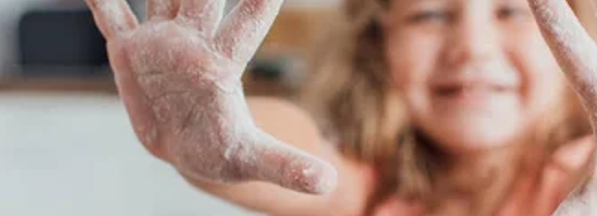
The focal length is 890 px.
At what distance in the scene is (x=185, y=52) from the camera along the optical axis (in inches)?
12.5

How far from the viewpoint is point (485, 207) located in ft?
1.71

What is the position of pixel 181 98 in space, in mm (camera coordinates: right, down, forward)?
(-42, -3, 327)

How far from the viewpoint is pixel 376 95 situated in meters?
0.65

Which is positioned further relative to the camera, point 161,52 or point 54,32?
point 54,32

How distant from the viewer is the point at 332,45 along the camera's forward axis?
70 centimetres

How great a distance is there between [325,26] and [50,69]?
907 millimetres

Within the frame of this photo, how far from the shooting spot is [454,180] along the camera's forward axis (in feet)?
1.84

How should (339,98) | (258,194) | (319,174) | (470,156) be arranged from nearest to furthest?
(319,174) → (258,194) → (470,156) → (339,98)

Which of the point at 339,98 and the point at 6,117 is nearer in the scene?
the point at 339,98

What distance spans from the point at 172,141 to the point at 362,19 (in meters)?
0.30

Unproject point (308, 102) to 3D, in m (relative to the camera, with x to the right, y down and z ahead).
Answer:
(0.01, 0.00, 0.77)

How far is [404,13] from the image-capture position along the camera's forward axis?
524mm

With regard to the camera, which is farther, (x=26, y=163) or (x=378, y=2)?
(x=26, y=163)

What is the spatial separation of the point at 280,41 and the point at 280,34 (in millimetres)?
16

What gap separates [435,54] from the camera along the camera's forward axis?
0.49 m

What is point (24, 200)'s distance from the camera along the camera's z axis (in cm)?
152

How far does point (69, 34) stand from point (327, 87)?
38.9 inches

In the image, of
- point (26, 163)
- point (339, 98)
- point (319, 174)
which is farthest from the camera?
point (26, 163)

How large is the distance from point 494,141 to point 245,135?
22cm

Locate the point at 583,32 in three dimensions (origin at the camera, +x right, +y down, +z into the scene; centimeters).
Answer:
(9, -2, 28)

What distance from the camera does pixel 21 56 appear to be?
164cm

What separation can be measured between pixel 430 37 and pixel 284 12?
108cm
